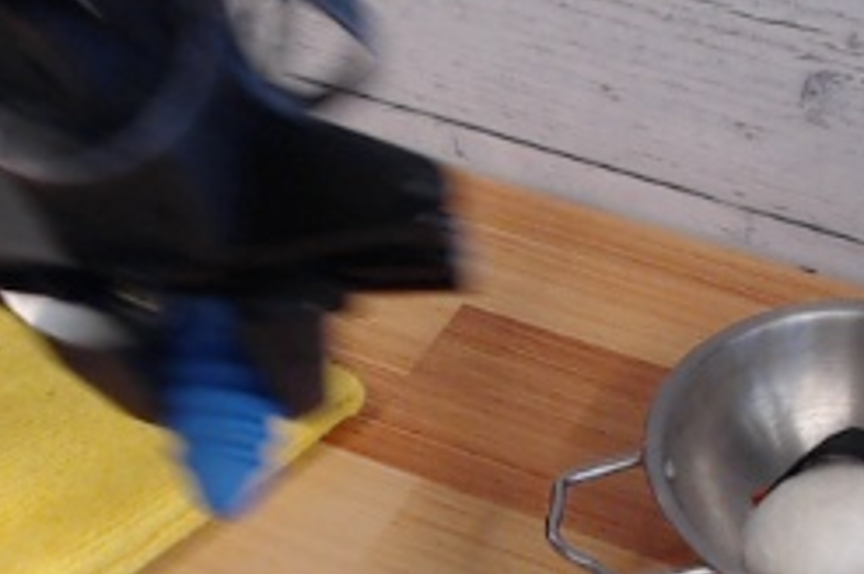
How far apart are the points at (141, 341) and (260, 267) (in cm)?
4.8
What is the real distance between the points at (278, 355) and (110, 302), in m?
0.032
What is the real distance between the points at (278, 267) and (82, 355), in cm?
4.4
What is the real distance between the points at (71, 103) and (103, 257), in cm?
5.3
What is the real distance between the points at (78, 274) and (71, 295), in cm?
0.4
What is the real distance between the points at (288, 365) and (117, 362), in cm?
3.1
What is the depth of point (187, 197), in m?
0.333
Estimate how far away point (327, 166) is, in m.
0.351
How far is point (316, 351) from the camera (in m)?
0.378
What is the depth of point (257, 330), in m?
0.370
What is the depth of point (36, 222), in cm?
34.4
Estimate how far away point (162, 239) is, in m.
0.345
